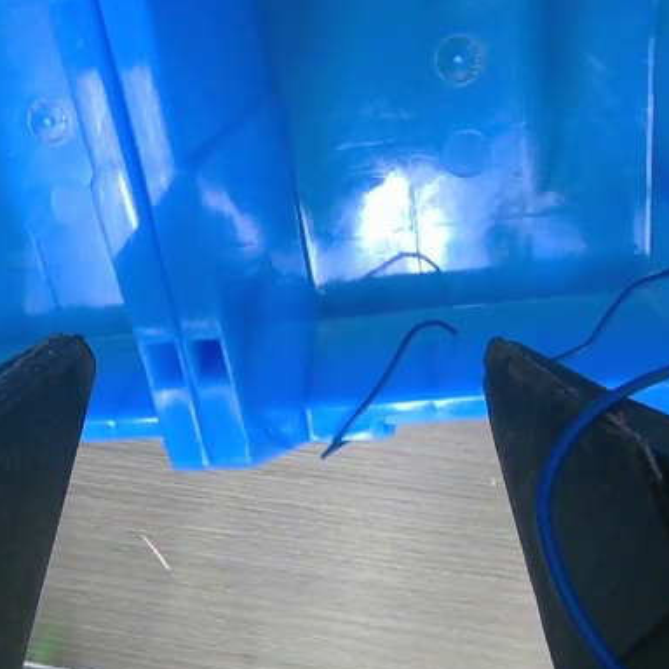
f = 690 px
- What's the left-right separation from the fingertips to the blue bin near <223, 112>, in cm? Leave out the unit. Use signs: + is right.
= -1.6
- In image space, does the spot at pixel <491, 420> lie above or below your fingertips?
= Below
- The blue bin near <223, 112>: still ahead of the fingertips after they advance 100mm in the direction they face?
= No
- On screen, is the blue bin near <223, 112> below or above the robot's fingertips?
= Above
